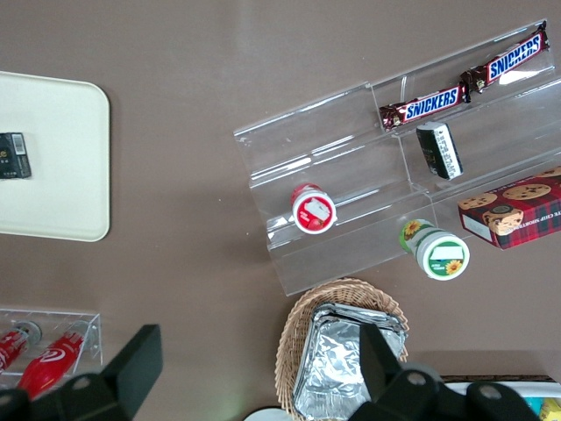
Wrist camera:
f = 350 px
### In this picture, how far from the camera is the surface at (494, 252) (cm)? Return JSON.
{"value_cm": 62.2}

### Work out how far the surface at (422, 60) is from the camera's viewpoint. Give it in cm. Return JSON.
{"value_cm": 54.3}

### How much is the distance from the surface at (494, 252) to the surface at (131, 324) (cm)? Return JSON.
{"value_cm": 67.1}

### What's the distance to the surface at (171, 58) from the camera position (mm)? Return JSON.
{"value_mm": 533}

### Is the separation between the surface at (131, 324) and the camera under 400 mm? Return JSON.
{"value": false}

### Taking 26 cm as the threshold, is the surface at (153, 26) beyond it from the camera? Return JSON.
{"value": true}

